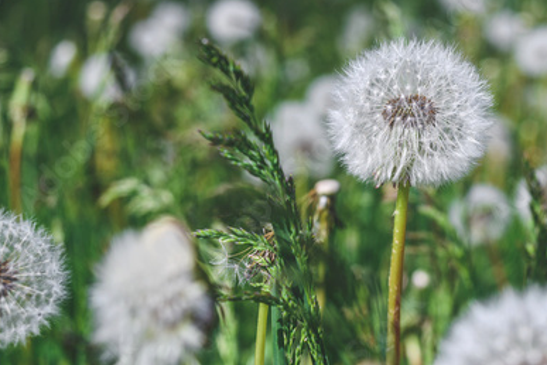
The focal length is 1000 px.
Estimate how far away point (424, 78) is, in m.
0.298
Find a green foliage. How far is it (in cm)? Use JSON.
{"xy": [279, 235], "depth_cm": 27.7}
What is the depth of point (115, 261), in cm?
26.0
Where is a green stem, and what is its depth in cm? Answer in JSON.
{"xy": [396, 282], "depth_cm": 28.1}
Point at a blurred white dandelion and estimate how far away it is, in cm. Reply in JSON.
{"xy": [410, 115], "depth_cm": 29.6}
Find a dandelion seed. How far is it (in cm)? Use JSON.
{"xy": [150, 304], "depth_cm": 25.7}
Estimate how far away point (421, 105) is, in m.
0.297
